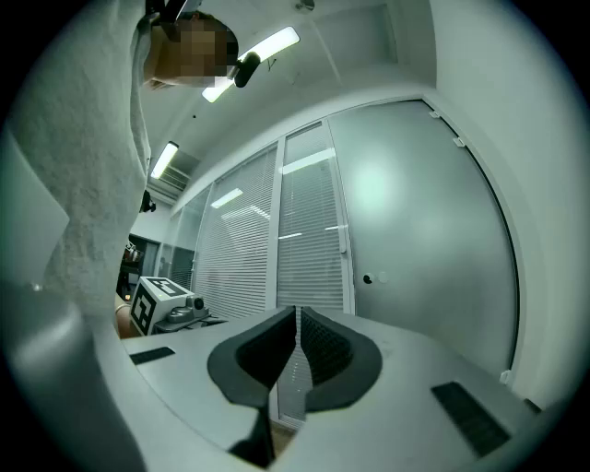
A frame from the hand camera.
Input: How much more distant from the viewpoint is pixel (x=214, y=178) than pixel (x=412, y=212), in centimetres? Roughly is fine. Say it as you would aloud.
Output: One hundred twenty-four centimetres.
Input: How much more distant from the viewpoint is pixel (x=284, y=119) than pixel (x=388, y=260), in centimetres? Roughly is fine. Say it as you would aloud.
Output: Seventy-eight centimetres.
Input: How much more distant from the viewpoint is pixel (x=240, y=142) than pixel (x=367, y=159), in centimetres? Roughly is fine. Say it as you would aloud.
Output: One hundred two centimetres.
Input: Pixel (x=360, y=172) — depth, in centimetres? Roughly is fine. Say it as you would aloud.
Output: Seventy-two centimetres.
Input: How much distance lies between pixel (x=367, y=159) and pixel (x=360, y=172), point to point, in centimetres? Roughly is fine. Say it as you would aloud.
Output: Eleven centimetres.
